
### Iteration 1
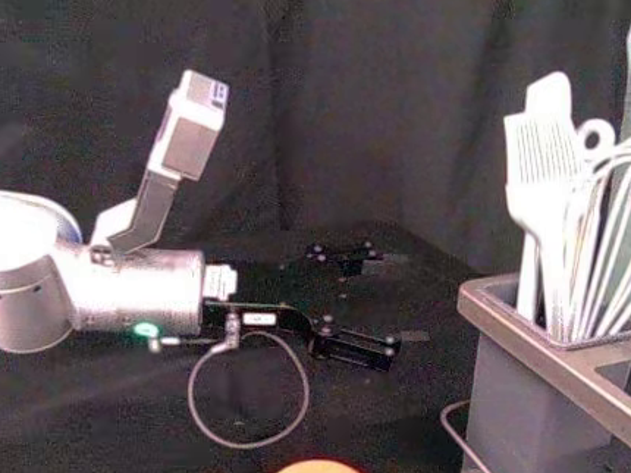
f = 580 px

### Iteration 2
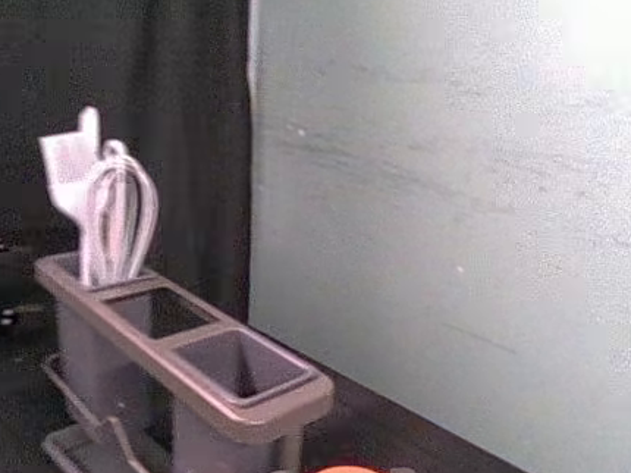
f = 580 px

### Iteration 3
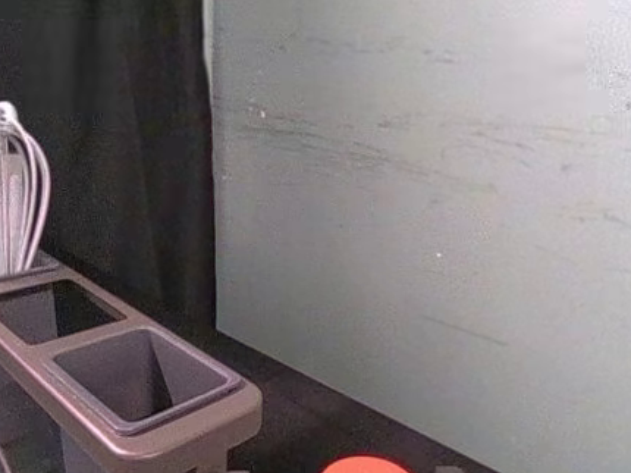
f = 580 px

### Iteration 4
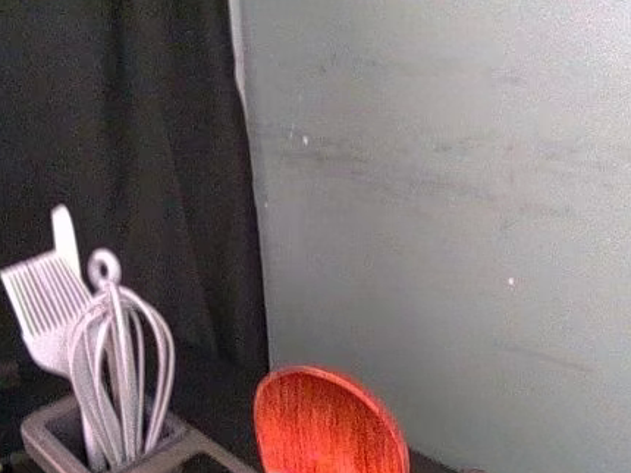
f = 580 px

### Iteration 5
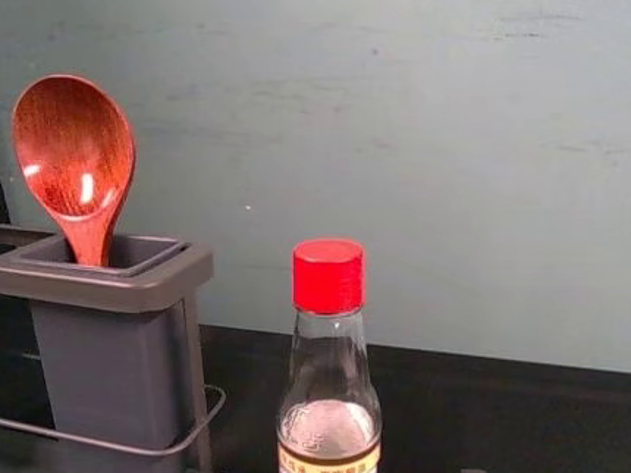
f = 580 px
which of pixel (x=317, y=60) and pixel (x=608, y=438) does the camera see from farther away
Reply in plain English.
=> Looks like pixel (x=317, y=60).
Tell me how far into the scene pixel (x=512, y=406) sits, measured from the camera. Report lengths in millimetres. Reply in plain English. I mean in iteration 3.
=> Roughly 727 millimeters.
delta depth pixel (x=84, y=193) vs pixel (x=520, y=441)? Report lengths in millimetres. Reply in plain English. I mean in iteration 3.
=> Approximately 184 millimeters.
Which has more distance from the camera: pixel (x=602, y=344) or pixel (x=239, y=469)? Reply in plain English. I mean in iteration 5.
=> Pixel (x=602, y=344) is deeper.
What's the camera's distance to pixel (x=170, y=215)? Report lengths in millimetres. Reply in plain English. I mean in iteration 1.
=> Roughly 782 millimeters.
